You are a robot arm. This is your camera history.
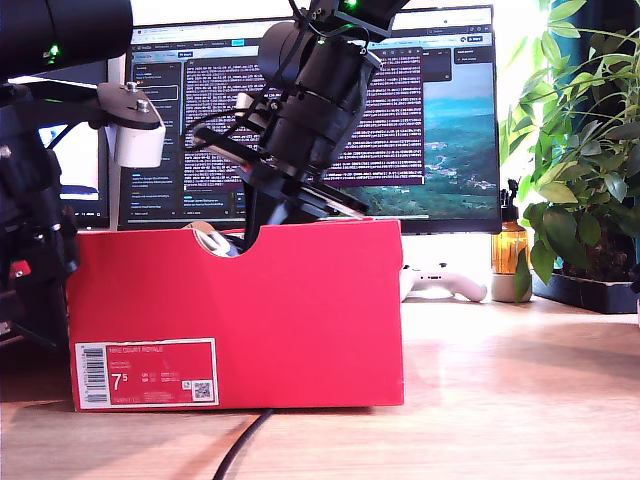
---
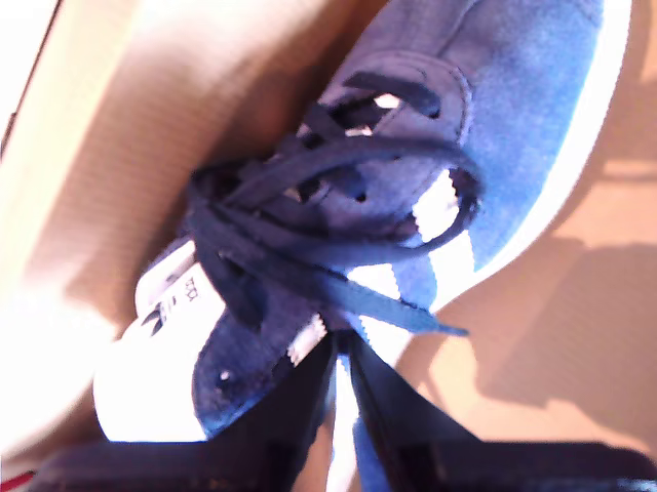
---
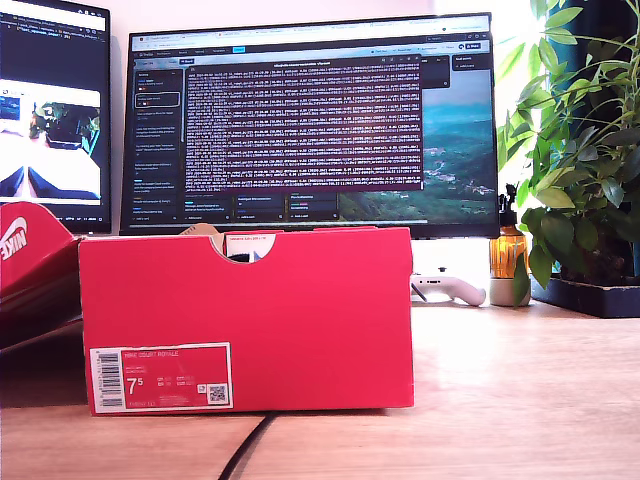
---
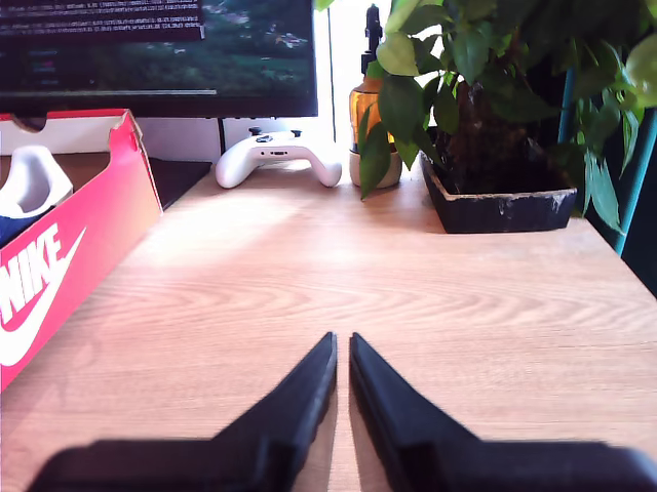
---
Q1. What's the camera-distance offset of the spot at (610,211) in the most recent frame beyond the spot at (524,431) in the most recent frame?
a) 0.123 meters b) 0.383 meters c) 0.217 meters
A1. c)

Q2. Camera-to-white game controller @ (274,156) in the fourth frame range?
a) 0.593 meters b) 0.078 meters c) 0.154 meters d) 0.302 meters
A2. a)

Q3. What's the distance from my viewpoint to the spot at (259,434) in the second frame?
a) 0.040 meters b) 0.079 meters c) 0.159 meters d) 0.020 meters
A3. b)

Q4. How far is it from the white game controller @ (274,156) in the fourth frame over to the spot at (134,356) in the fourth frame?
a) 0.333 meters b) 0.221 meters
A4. a)

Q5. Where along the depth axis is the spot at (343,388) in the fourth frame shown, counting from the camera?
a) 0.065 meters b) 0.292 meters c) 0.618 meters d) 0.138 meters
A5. b)

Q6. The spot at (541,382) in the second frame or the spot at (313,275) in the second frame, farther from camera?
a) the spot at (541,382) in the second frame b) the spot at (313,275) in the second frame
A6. a)

